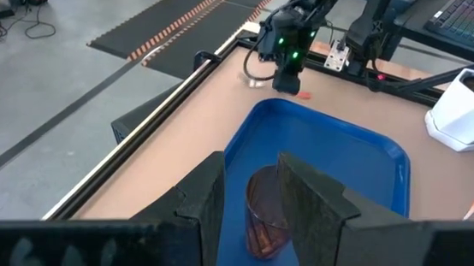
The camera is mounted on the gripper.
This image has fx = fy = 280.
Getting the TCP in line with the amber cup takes 0.044 m to the right and 0.227 m down.
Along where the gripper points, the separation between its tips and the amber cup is 0.197 m.
